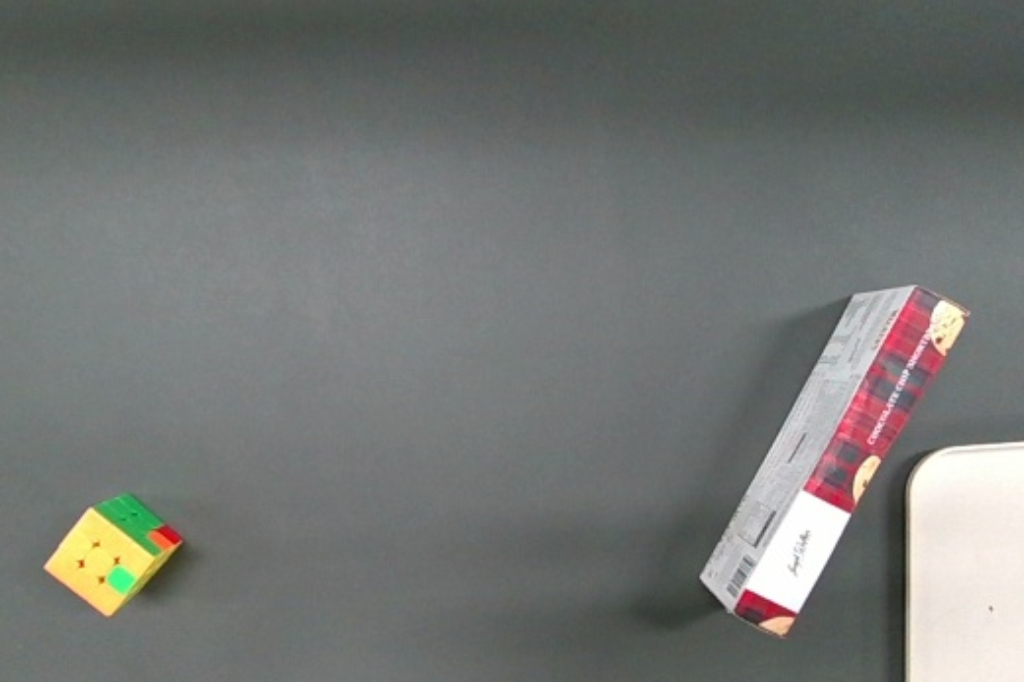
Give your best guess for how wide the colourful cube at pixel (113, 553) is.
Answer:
7.6 cm
